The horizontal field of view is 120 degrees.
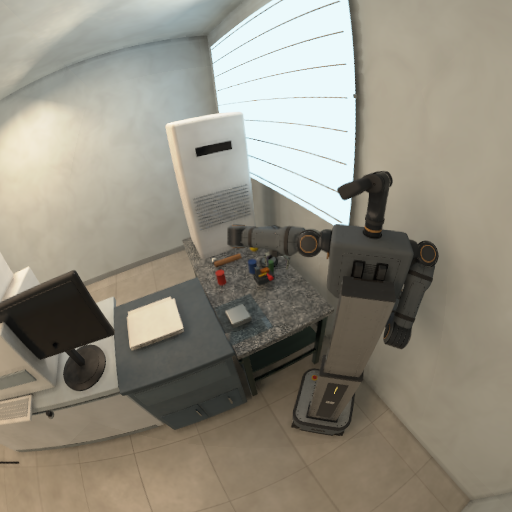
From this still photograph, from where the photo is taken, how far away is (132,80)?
211.4 cm

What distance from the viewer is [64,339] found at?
103.0 centimetres

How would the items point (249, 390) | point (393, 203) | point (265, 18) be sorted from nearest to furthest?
point (393, 203) < point (265, 18) < point (249, 390)

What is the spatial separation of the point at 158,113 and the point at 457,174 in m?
3.042

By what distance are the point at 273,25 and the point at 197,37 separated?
1.750 metres

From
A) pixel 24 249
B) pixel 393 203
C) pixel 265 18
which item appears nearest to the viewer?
pixel 393 203

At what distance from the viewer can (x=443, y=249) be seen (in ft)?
2.833

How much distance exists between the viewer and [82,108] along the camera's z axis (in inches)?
78.67

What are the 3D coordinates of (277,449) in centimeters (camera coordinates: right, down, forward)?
(15.7, 141.0, 138.7)

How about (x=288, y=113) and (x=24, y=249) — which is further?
(x=24, y=249)

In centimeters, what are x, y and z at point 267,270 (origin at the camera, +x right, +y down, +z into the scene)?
(8.1, 10.2, 170.8)

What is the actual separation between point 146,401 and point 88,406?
45.5 cm

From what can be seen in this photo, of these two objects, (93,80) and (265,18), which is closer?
(265,18)

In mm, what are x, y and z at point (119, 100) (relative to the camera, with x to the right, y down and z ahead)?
(-1624, -1850, 2177)

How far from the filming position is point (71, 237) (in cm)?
269.4

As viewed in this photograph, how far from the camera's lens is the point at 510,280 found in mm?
569

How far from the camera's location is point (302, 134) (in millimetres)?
1425

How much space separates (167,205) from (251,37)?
2.379m

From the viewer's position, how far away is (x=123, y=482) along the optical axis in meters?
1.102

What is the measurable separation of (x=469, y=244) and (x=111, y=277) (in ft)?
13.052

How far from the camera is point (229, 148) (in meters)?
1.697

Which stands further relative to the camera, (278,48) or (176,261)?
(176,261)

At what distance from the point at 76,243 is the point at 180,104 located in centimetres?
233.3
